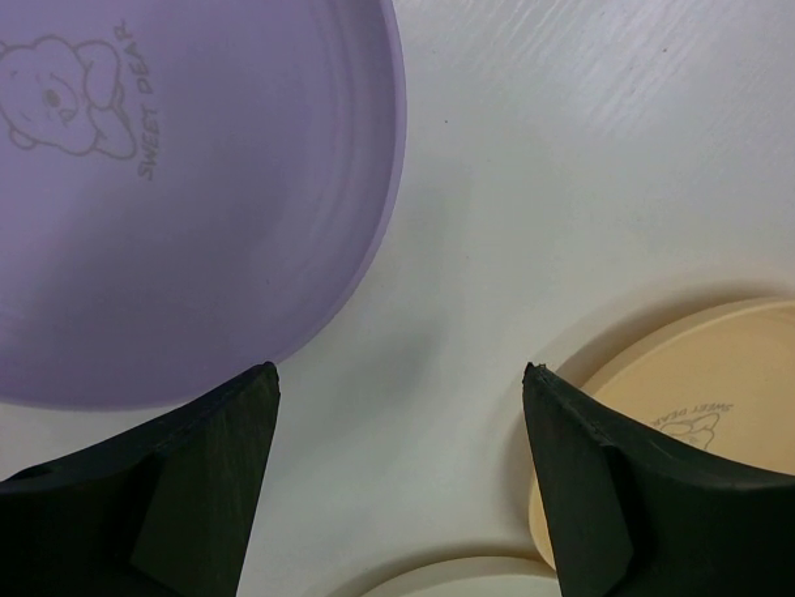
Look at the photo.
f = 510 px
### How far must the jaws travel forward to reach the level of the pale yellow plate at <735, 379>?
0.058 meters

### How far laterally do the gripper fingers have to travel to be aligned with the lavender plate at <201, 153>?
0.066 meters left

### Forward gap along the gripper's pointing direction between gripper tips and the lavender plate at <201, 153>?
0.068 meters

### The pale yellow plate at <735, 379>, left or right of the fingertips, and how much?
0.167 meters right

